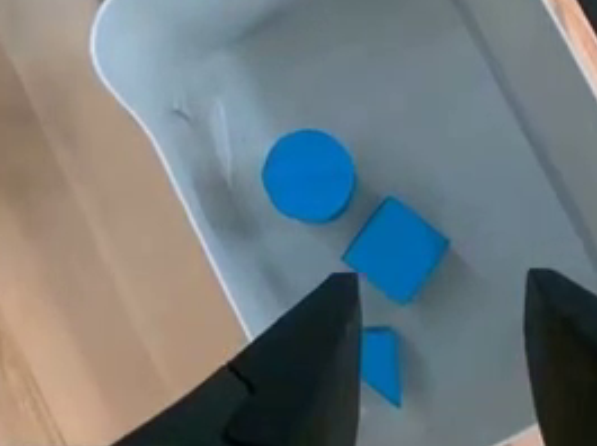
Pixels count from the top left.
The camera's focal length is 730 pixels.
the white bin depth estimate:
0.26 meters
one of the blue blocks width estimate:
0.03 meters
the blue blocks depth from viewpoint:
0.28 meters
